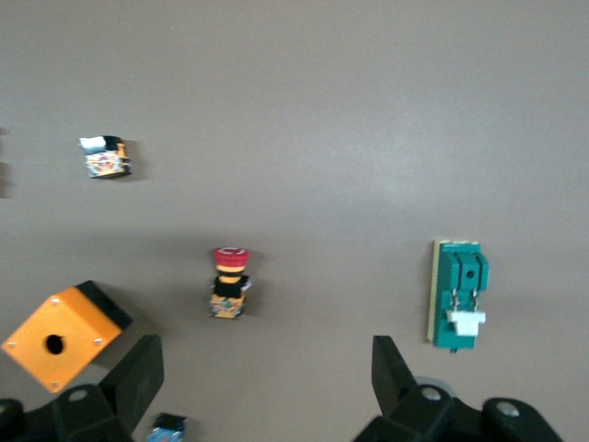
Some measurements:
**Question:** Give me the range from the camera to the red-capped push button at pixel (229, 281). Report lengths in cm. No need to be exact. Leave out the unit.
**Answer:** 39

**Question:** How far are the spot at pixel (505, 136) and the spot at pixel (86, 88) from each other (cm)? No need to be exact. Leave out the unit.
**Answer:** 47

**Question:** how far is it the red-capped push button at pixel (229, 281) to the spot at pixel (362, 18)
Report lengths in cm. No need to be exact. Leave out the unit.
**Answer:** 32

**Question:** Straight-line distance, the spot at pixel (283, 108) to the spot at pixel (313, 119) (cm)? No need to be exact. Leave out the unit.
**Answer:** 3

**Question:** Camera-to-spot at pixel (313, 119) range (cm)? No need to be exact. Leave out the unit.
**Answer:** 40

